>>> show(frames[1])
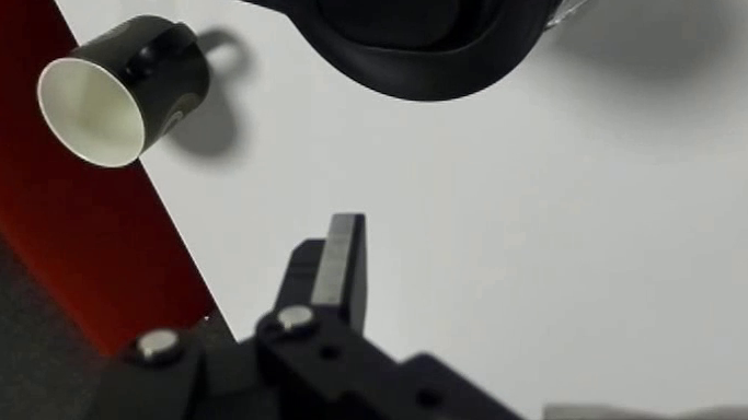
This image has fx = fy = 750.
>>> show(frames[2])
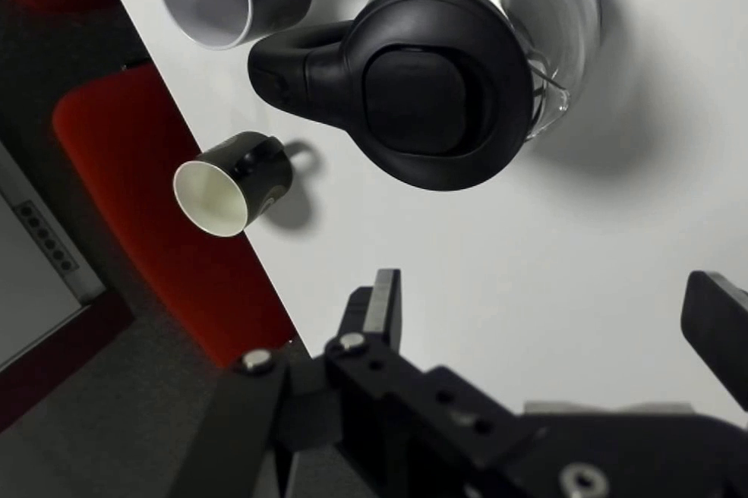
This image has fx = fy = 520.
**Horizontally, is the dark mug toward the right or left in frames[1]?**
left

